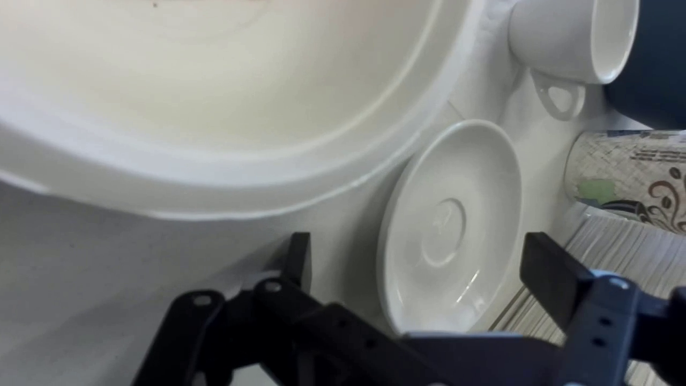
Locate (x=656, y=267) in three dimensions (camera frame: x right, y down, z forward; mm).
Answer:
(230, 54, 291)

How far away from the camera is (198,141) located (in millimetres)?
80

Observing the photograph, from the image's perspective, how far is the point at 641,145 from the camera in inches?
10.88

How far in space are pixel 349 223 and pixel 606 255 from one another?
0.252 meters

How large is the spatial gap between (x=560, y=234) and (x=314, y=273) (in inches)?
10.03

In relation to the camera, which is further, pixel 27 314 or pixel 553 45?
pixel 553 45

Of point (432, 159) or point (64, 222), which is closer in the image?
point (64, 222)

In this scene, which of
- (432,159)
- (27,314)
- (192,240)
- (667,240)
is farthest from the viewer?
(667,240)

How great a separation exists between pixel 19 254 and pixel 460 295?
0.632ft

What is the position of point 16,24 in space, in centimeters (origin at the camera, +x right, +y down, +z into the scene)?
(-6.6, -3.4, 8.0)

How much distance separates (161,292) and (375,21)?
107 mm

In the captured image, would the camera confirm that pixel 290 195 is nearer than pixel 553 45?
Yes

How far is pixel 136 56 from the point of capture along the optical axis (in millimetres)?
101

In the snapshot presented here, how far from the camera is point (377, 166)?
9.6 cm

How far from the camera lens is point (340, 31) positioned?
0.122 metres

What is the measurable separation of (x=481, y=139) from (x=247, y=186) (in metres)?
0.152

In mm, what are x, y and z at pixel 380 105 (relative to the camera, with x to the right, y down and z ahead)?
(9, -23, 102)

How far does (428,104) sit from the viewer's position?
0.334 ft

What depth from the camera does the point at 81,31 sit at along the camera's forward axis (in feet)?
0.302

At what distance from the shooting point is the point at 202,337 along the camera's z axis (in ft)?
0.304

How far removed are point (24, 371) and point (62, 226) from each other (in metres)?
0.041

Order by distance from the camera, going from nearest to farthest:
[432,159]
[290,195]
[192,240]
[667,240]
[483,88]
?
[290,195] < [192,240] < [432,159] < [483,88] < [667,240]

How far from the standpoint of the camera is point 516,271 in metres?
0.290
